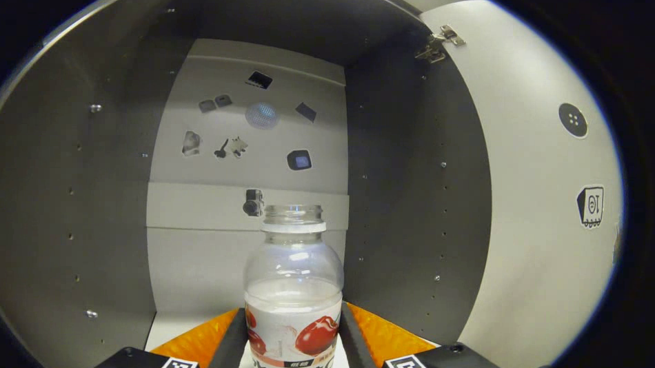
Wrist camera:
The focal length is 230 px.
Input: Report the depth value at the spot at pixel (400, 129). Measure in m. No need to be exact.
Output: 0.34
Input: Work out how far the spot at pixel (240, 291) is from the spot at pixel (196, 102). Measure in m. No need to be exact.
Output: 0.38
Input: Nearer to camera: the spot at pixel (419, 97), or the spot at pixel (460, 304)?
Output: spot at pixel (460, 304)
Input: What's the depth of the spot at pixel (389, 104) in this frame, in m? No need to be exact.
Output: 0.37
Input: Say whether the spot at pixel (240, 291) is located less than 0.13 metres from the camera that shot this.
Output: Nope.
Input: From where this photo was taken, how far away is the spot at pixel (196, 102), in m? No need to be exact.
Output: 0.32
